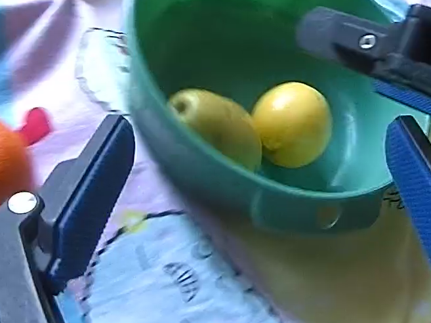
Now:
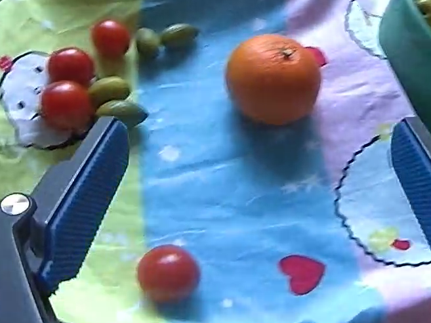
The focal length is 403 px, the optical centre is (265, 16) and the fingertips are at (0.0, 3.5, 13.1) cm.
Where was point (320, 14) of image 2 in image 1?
[51, 58]
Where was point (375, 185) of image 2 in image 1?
[130, 292]
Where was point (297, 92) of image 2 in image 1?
out of view
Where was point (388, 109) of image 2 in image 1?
[132, 190]
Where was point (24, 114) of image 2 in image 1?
out of view
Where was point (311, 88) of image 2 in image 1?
[15, 180]
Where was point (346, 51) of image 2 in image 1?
[76, 110]
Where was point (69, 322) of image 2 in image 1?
out of view
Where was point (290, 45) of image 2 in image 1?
out of view
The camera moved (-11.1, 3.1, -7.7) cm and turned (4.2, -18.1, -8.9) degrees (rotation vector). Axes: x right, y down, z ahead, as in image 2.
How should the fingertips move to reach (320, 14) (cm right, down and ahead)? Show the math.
Match in image 1: (51, 58)
Lens distortion: too large to triangulate
Depth ≈ 34.3 cm
Right of the camera = (x - centre x) · depth / focal length = (320 - 265) · 34.3 / 403 = 4.7 cm
Down from the camera = (y - centre y) · depth / focal length = (14 - 16) · 34.3 / 403 = -0.2 cm
From the fingertips = (right, down, depth) - fingertips = (4.7, -0.2, 34.3) - (0.0, 3.5, 13.1) = (4.7, -3.7, 21.2) cm
Between the fingers? no
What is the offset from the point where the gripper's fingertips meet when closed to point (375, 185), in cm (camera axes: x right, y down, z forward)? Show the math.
Match in image 1: (130, 292)
Lens distortion: too large to triangulate
Depth ≈ 24.3 cm
Right of the camera ≈ 7.2 cm
Down from the camera ≈ 11.1 cm
From the fingertips = (right, down, depth) - fingertips = (7.2, 11.1, 24.3) - (0.0, 3.5, 13.1) = (7.2, 7.6, 11.2) cm
Between the fingers? no
